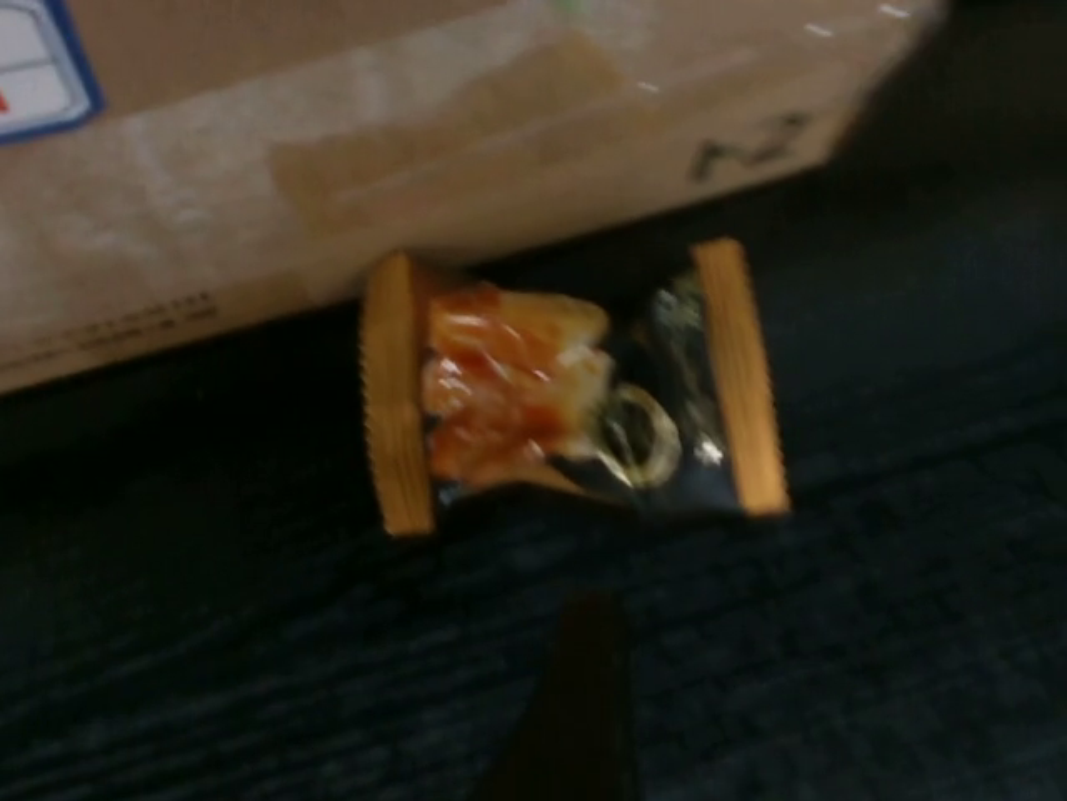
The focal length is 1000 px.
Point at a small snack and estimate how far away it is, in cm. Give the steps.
Pixel: (494, 387)
Edge pixels: (365, 397), (768, 374)
Size in pixels = sqrt((768 - 365)**2 + (397 - 374)**2) = 404 px
Actual size ~ 8.4 cm
Depth = focal length * actual size / size in pixels = 1000 * 8.4 / 404 = 20.8 cm
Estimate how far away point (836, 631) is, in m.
0.226
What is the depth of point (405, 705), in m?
0.215
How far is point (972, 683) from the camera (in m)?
0.224
